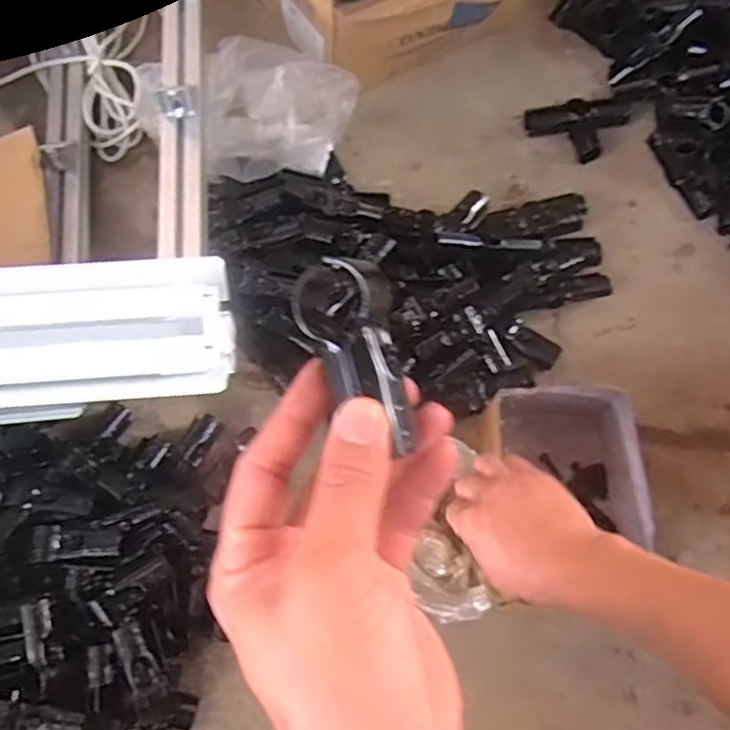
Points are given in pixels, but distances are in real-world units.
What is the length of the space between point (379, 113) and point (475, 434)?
1.587ft

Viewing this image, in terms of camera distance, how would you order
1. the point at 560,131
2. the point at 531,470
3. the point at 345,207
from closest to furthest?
the point at 531,470
the point at 345,207
the point at 560,131

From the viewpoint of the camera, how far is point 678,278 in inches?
33.04

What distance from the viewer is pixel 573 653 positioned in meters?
0.669

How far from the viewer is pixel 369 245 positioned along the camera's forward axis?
0.763 m

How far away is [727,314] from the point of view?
82.0 centimetres

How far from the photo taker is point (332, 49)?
88.2cm

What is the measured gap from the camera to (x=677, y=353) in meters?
0.805

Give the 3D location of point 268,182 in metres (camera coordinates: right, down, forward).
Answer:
(-0.120, -0.226, 0.854)

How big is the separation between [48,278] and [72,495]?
21.0cm

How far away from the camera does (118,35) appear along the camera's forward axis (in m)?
1.001

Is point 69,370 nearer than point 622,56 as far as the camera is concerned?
Yes

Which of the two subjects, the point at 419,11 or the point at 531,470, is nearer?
the point at 531,470

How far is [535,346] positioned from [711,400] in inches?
8.25

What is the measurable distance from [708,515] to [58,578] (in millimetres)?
651

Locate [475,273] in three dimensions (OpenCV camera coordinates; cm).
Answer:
(12.5, -10.4, 77.9)

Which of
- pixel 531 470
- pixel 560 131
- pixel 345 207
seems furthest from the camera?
pixel 560 131

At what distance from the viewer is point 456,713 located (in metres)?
0.250

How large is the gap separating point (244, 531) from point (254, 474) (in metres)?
0.022

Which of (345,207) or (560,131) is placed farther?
(560,131)

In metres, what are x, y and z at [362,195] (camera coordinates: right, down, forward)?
(-0.003, -0.205, 0.836)

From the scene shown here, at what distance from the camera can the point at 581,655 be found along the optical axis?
66.9 centimetres

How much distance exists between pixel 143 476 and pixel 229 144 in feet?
1.330
